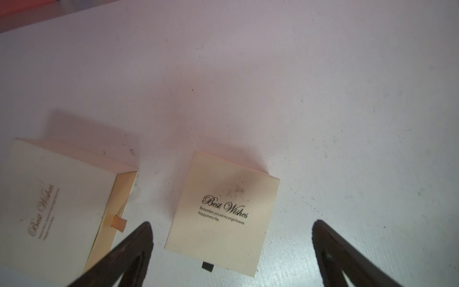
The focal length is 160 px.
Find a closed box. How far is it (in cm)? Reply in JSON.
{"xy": [221, 213], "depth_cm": 13.5}
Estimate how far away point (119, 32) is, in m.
0.18
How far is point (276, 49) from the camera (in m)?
0.18
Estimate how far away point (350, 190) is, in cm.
17.3
